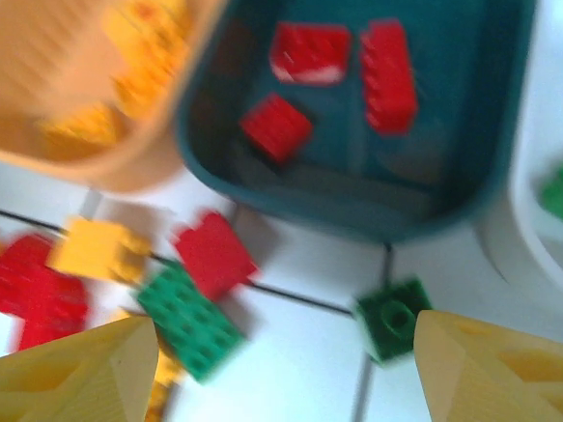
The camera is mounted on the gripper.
The lateral correction needed for the red block located at (215, 258) is to the left.
Aligning the TCP with the small green brick located at (194, 327) requires a shift to the left.
Only counting the approach direction, the red block located at (215, 258) is forward of the fingertip plane by 9.8 cm.
The along-axis distance from the fingertips to the small green brick located at (194, 327) works out to 8.1 cm.
